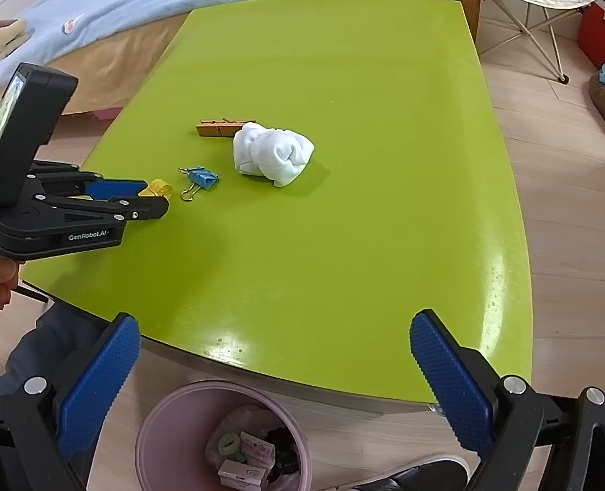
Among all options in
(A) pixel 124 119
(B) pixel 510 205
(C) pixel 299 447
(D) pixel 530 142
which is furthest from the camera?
(D) pixel 530 142

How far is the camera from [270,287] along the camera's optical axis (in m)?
0.218

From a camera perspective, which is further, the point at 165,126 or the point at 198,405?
the point at 198,405

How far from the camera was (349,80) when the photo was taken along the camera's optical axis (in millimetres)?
321

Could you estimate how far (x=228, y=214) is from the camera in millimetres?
252

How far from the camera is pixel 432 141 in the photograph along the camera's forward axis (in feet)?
0.873

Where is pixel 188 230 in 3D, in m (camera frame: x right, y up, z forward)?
(-0.088, 0.011, 0.249)

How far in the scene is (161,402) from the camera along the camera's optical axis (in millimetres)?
344

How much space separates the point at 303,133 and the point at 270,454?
1.510 ft

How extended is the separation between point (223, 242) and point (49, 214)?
12.5cm

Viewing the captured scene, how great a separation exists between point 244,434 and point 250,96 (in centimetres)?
49.2

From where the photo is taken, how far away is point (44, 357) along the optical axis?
0.282 metres

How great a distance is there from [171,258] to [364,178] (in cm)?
16.0

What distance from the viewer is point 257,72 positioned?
0.351 metres

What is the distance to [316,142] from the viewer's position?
27.9 cm

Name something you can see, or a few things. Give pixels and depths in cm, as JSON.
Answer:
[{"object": "pink trash bin", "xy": [221, 460], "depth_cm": 44.9}, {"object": "shoe", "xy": [391, 490], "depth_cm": 37.4}, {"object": "clip", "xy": [200, 181], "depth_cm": 26.5}]

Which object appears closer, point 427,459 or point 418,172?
point 418,172

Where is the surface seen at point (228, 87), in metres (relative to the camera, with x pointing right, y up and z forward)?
(-0.082, 0.180, 0.343)
